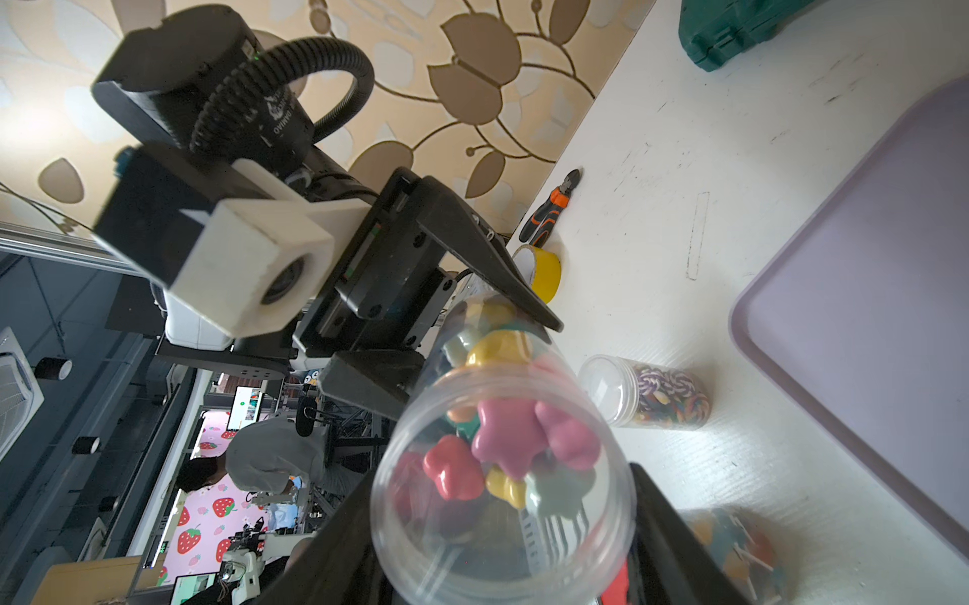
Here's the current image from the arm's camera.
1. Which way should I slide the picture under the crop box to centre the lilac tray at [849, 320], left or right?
left
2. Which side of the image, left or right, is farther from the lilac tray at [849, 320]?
left
